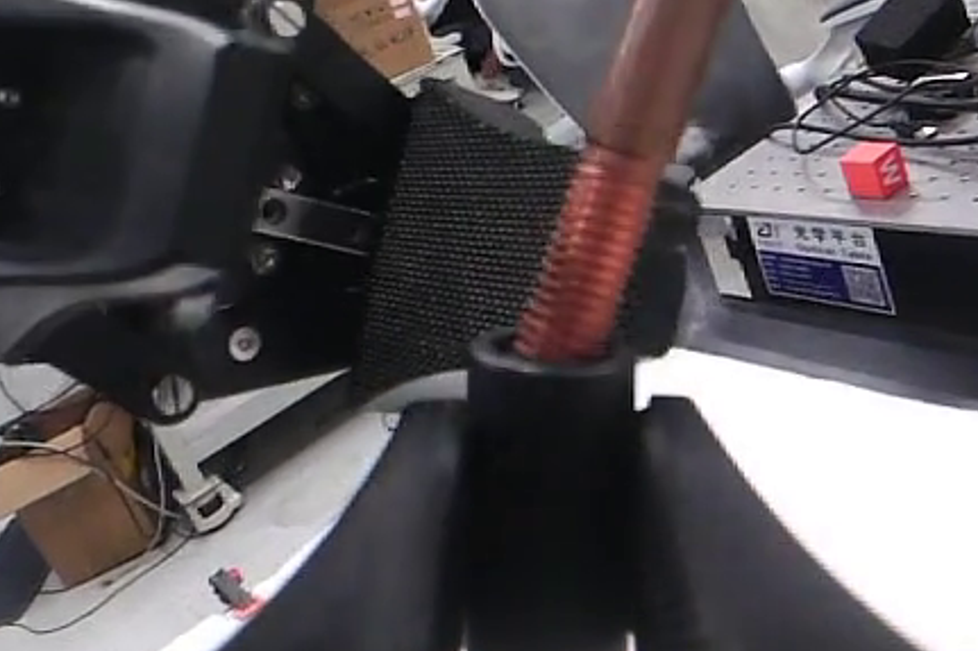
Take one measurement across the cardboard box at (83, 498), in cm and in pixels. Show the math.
True span ≈ 36.8 cm
Edges: (46, 440), (123, 560)
Span in the image = √((123 − 46)² + (560 − 440)²) = 143 px
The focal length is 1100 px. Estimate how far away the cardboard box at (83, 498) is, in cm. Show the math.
Distance = focal length × true span ÷ span in the image = 1100 × 36.8 ÷ 143 = 283.1 cm
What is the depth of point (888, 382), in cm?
71.2
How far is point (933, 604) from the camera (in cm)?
51.0
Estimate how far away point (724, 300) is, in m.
0.93
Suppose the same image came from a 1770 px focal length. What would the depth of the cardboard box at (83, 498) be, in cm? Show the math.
Distance = focal length × true span ÷ span in the image = 1770 × 36.8 ÷ 143 = 455.5 cm
